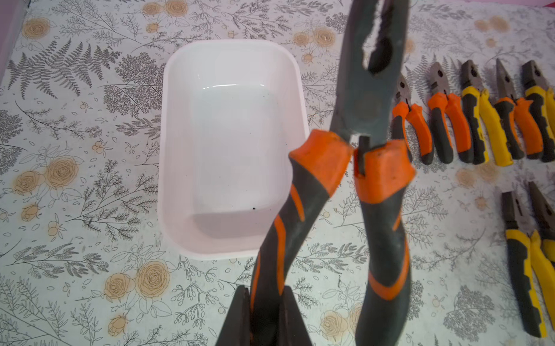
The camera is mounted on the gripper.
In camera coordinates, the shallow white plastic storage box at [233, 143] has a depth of 27 centimetres.
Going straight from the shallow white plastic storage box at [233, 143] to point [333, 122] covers 22 centimetres.
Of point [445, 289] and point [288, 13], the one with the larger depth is point [288, 13].
